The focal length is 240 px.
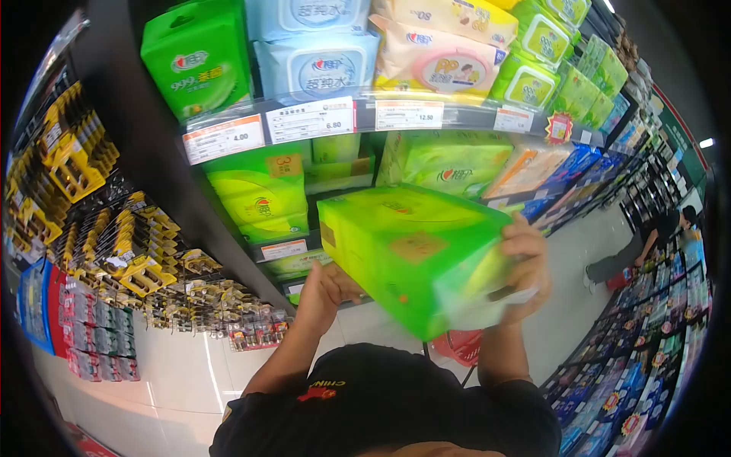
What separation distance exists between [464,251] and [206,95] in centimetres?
28.2

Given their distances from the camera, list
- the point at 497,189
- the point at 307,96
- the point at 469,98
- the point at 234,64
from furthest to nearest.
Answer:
1. the point at 497,189
2. the point at 469,98
3. the point at 307,96
4. the point at 234,64

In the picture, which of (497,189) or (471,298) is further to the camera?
(497,189)

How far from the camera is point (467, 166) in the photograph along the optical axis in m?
0.438

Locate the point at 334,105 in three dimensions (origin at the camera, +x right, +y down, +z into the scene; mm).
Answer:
(-31, -129, 227)

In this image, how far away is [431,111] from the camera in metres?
0.263

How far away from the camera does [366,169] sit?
0.502 metres

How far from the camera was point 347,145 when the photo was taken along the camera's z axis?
42.9 cm

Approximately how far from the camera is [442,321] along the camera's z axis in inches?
7.24

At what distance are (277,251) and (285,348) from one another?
207 millimetres

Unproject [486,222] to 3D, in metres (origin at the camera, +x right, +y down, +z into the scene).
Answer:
(0.141, -0.004, 0.244)

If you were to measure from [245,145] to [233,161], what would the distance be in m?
0.041

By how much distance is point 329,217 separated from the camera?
326mm

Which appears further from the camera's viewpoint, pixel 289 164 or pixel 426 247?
pixel 289 164

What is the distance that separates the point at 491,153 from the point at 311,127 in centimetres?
36.9

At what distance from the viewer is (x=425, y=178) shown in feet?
1.427

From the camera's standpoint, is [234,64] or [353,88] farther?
[353,88]

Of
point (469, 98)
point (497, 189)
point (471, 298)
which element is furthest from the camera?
point (497, 189)

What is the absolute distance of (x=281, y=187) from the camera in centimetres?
33.0

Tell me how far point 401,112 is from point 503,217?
177mm

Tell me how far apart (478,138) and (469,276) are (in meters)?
0.320

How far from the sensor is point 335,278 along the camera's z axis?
14.60 inches

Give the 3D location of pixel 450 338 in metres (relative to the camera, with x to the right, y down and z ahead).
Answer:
(0.463, 0.600, 1.092)
